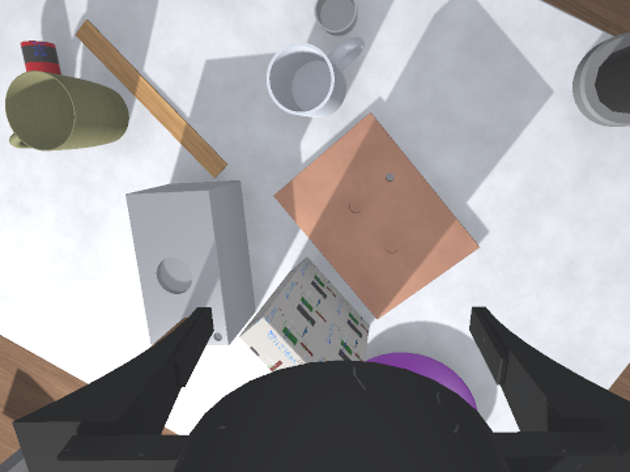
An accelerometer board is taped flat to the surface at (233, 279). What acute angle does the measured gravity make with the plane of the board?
0°
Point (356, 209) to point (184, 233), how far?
7 inches
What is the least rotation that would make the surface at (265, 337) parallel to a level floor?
0°
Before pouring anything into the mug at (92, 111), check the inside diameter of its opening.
3 inches
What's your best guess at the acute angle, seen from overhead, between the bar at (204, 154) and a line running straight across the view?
45°
